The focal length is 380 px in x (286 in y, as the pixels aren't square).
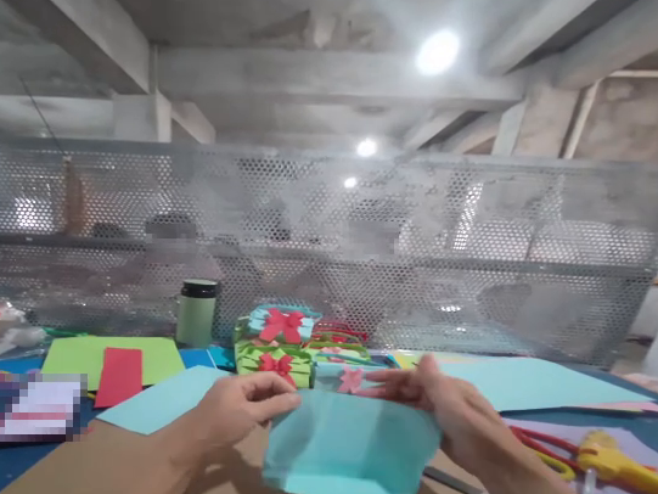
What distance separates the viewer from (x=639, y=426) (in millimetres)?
547

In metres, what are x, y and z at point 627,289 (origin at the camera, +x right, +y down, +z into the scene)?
(0.579, 0.122, 0.844)

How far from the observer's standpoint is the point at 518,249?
81.2cm

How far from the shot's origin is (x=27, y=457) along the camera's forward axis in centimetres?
29.1

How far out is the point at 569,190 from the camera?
0.798 metres

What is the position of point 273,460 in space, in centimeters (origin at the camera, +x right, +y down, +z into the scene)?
(-4.4, 23.8, 27.4)

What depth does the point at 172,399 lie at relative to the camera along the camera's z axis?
44.7 cm

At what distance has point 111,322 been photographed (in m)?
0.782

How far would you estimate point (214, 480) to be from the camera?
28.6cm

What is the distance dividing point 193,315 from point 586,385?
713 millimetres

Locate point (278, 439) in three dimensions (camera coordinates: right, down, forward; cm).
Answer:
(-4.2, 22.2, 29.1)

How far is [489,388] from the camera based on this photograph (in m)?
0.630

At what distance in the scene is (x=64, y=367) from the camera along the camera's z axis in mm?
496
